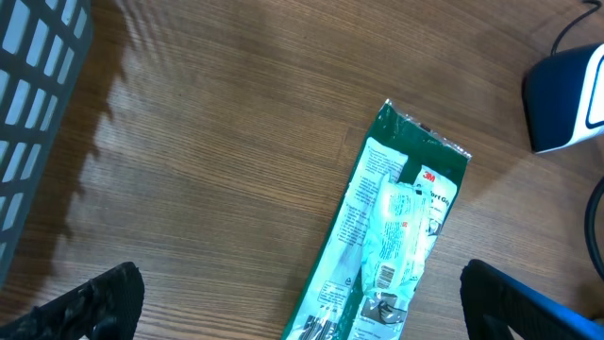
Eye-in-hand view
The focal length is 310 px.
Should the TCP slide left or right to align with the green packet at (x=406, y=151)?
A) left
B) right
B
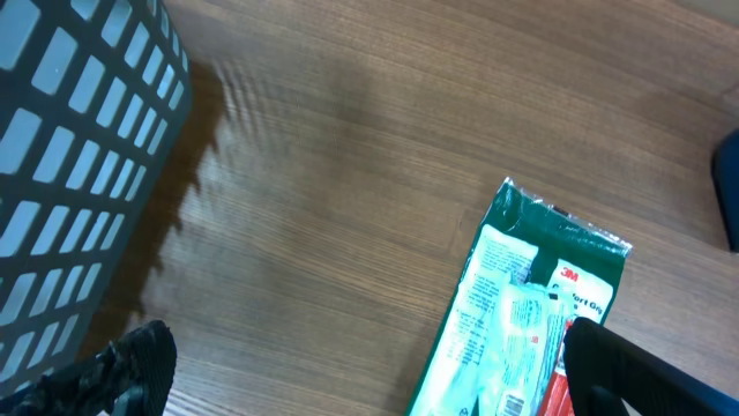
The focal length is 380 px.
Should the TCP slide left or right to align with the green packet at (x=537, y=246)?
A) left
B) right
B
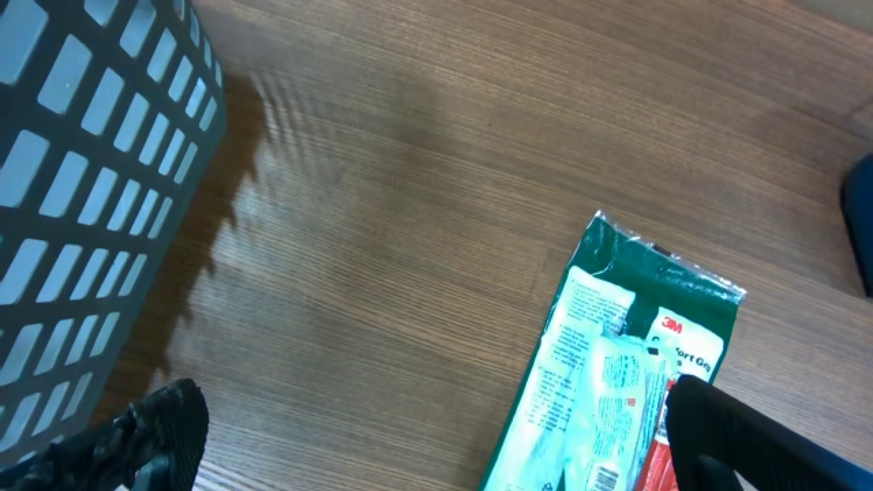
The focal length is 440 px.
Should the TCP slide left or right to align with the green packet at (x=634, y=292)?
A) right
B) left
A
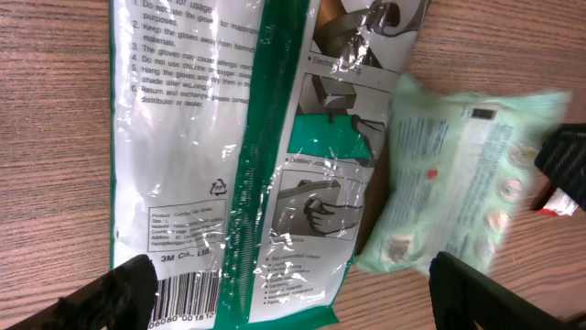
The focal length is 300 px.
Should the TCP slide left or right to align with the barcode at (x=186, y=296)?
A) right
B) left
B
